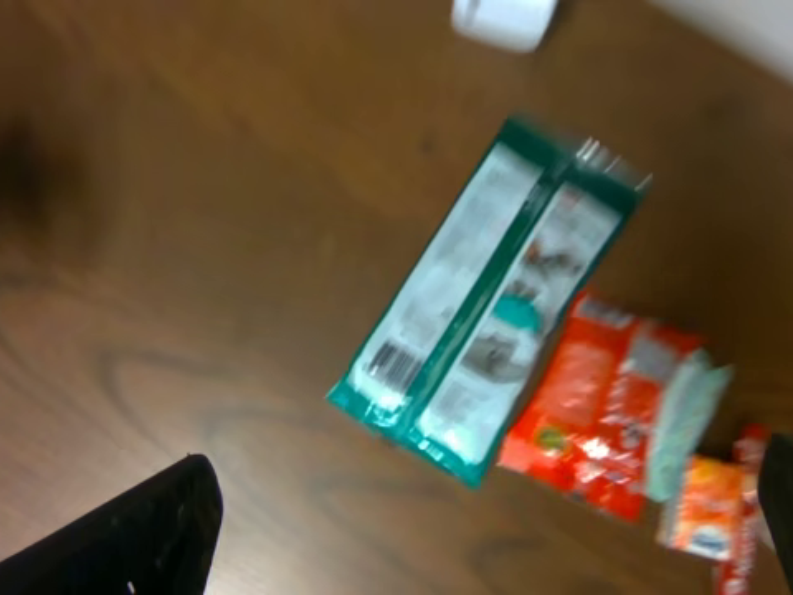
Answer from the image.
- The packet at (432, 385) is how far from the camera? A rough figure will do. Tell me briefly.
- About 43 centimetres from the camera.
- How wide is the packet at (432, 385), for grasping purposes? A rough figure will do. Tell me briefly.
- Looks like 12 centimetres.
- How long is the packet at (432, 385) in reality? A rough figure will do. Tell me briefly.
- It comes to about 31 centimetres.
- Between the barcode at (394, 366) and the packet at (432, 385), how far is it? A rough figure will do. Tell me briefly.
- approx 3 centimetres
